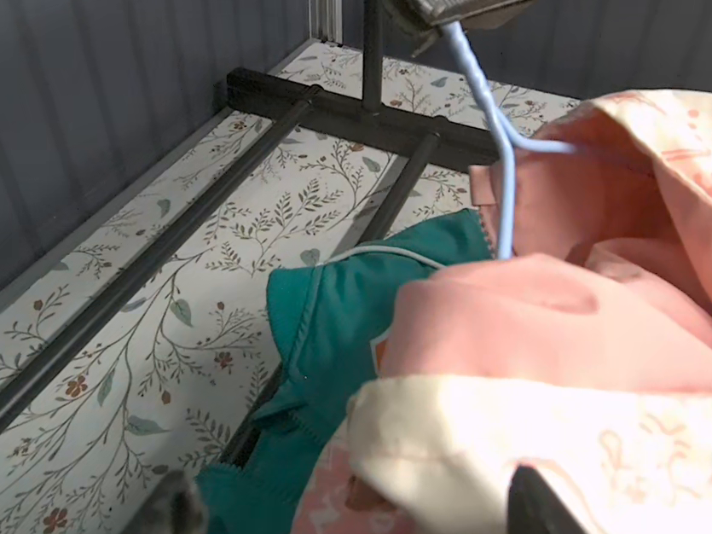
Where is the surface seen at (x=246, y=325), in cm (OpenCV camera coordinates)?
(-8.9, 4.1, 47.8)

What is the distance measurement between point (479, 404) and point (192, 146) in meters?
0.596

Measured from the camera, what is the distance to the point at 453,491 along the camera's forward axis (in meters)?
0.115

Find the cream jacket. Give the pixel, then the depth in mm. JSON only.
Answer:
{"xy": [680, 458], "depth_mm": 139}

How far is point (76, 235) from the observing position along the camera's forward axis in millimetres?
562

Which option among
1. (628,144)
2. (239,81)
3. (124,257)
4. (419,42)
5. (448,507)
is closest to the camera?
(448,507)

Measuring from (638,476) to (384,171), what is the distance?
1.661 ft

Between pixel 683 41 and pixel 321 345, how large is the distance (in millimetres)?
635

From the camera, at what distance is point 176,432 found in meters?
0.416

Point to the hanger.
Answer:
[482,84]

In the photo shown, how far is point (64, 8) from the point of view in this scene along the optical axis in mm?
475

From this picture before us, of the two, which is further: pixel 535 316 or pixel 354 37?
pixel 354 37

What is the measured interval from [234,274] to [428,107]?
1.114 feet

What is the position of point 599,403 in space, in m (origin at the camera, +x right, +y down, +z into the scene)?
(0.054, 0.027, 0.134)

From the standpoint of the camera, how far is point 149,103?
0.610m

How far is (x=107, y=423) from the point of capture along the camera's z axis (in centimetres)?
41.9

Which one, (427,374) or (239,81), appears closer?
(427,374)

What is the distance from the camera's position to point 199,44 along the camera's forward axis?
2.132ft

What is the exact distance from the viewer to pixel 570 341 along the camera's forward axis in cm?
13.7
